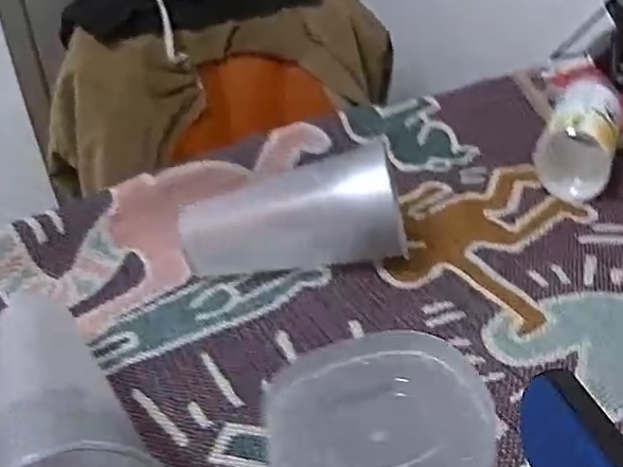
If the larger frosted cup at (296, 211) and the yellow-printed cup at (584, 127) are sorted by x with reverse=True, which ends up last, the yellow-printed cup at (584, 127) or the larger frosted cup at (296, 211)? the larger frosted cup
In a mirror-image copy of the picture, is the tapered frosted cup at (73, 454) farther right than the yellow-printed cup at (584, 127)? yes
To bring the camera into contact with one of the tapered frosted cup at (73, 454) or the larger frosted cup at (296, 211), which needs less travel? the tapered frosted cup
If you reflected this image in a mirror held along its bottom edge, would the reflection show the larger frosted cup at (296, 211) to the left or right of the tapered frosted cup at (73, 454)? right
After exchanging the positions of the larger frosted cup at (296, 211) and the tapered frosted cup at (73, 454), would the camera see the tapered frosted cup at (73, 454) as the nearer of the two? no
